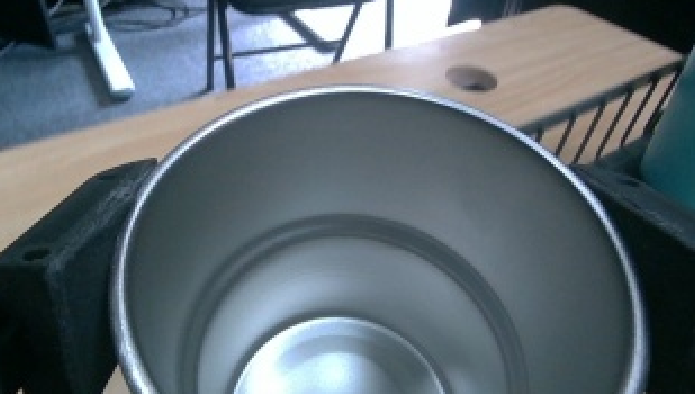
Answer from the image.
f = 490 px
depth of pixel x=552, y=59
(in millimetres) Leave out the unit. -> 523
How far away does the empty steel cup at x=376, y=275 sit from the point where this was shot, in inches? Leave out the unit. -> 5
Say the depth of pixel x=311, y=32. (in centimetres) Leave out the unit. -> 181
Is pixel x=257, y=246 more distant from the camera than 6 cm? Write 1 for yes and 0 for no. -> 1
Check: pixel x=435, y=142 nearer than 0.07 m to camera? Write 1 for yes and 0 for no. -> 0
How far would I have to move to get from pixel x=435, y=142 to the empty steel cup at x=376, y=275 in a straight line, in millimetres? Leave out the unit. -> 39
